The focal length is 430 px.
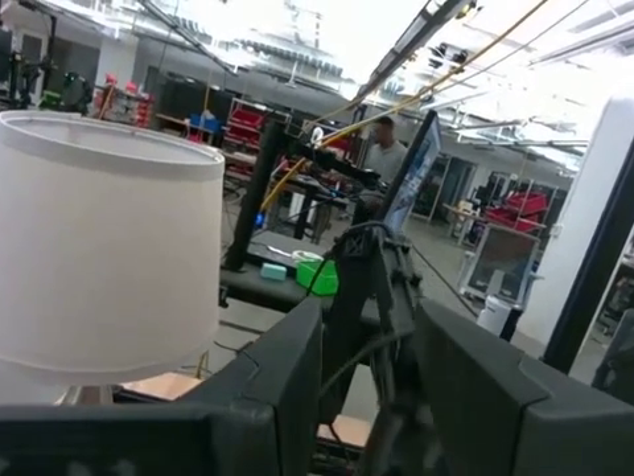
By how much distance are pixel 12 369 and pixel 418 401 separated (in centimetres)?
34.5

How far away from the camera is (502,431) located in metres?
0.062

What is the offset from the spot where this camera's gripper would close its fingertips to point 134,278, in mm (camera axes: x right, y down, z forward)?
(-176, 16, 274)

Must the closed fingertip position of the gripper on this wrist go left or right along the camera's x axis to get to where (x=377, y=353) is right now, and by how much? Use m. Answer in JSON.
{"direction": "right", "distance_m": 0.044}

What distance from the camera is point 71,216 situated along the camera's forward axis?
0.353 meters

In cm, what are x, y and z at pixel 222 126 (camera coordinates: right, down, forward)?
(-111.9, -132.8, 514.2)

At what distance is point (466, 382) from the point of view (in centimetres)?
7.3

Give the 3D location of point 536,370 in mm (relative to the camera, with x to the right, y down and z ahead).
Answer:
(35, 21, 67)

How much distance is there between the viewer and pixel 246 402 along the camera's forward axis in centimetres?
5.8

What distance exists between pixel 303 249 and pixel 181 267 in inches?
39.41

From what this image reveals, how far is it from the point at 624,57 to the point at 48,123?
4.147m

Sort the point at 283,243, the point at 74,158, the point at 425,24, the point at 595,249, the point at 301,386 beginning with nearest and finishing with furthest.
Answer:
1. the point at 301,386
2. the point at 74,158
3. the point at 595,249
4. the point at 283,243
5. the point at 425,24

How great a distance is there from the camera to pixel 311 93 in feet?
16.835

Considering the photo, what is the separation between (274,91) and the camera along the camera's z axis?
5173 millimetres

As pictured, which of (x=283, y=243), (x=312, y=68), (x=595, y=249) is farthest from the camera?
(x=312, y=68)

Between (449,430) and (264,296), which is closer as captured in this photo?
(449,430)

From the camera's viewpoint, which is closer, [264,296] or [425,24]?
[264,296]

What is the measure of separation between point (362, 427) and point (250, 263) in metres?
0.523

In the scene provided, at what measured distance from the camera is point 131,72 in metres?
5.105

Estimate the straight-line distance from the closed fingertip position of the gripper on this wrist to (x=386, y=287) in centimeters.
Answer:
36.5

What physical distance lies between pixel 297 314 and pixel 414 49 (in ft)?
11.449

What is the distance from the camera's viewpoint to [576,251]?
11.557 ft

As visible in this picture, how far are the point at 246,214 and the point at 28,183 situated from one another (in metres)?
0.727

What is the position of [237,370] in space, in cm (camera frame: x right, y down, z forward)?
(-1.2, 2.0, 6.6)

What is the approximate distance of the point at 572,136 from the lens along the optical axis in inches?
168.89

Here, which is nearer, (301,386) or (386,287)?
(301,386)

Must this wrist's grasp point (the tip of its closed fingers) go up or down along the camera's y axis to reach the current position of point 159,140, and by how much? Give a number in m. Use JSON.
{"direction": "up", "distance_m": 0.130}
